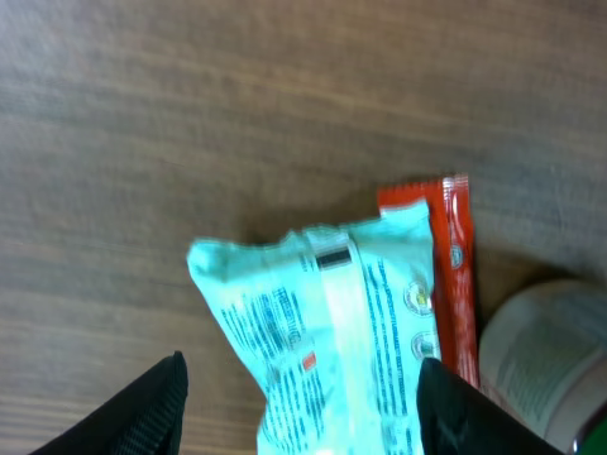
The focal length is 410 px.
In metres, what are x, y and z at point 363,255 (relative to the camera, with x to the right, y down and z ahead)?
(0.019, 0.009, 0.128)

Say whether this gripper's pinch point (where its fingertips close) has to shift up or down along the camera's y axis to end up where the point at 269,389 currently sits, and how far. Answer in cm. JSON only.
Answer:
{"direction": "down", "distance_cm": 1.8}

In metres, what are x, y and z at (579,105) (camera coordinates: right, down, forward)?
(0.100, -0.044, 0.147)

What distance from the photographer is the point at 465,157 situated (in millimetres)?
150

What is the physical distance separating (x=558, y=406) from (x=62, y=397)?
0.593ft

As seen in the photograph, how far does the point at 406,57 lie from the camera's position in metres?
0.139

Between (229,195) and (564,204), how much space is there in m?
0.128

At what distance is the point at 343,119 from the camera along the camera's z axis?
0.469ft

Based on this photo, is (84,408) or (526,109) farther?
(84,408)

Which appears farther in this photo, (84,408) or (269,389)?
(84,408)

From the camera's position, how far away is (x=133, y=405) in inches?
2.71

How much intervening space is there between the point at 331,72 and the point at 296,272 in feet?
0.224

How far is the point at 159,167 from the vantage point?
14.3 cm

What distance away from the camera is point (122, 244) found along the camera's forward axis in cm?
15.0

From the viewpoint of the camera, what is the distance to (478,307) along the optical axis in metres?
0.167

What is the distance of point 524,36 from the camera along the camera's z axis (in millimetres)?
139

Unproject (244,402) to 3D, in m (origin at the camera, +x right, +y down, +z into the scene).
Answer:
(-0.025, 0.074, 0.173)

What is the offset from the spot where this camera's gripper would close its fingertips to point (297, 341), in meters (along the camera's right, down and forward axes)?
(-0.001, 0.002, 0.036)

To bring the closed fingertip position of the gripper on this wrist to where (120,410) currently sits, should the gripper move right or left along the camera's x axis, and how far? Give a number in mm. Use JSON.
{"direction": "left", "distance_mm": 30}

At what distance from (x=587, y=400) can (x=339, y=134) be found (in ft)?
0.357

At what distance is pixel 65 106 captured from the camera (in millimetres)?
136

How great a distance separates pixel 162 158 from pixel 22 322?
0.283 ft

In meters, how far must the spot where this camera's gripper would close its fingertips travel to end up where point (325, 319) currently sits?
0.036

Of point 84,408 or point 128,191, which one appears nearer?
point 128,191

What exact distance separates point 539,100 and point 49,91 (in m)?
0.169
